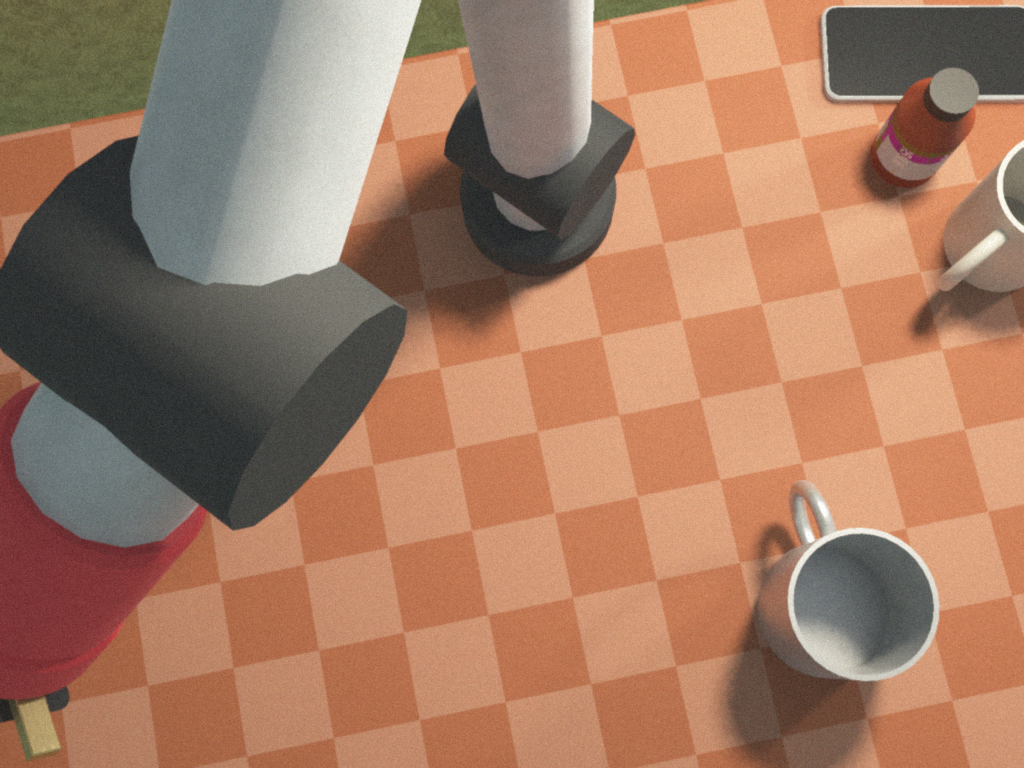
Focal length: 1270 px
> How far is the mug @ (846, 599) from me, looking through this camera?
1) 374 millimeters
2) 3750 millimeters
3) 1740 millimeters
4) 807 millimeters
4) 807 millimeters
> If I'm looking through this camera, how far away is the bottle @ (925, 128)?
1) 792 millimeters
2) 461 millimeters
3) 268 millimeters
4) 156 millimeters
1) 792 millimeters
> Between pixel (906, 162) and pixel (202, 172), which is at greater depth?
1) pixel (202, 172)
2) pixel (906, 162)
2) pixel (906, 162)
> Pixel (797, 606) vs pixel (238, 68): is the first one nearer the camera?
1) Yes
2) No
2) No
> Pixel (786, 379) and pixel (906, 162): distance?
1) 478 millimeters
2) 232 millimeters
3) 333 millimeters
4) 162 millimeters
4) 162 millimeters
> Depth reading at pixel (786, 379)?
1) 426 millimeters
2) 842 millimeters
2) 842 millimeters
